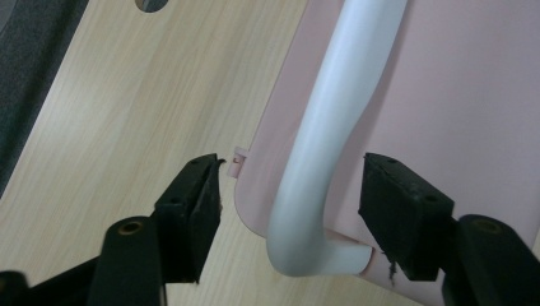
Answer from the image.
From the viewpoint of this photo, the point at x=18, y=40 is 44 inches away.
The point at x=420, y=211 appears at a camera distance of 3 inches.
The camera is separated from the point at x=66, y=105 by 14 inches.
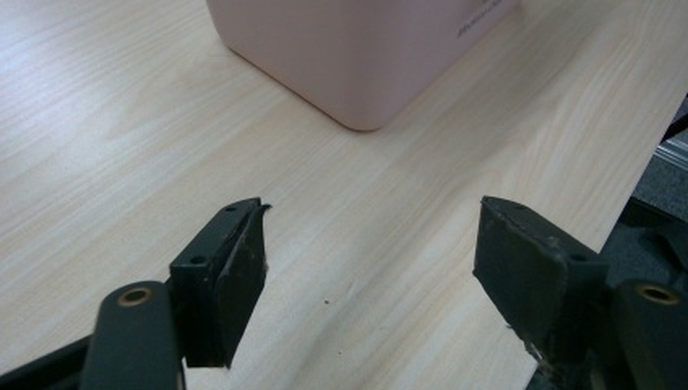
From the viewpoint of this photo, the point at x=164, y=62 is 9 inches away.
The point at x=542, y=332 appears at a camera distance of 3 inches.
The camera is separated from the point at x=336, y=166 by 8 inches.
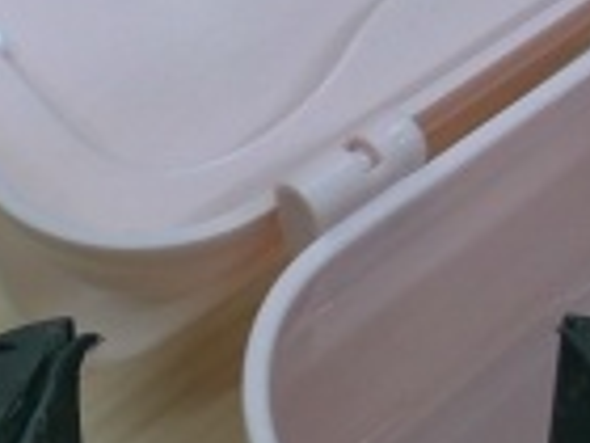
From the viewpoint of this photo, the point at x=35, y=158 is 6 inches away.
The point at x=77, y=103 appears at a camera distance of 7 inches.
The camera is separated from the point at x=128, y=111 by 7 inches.
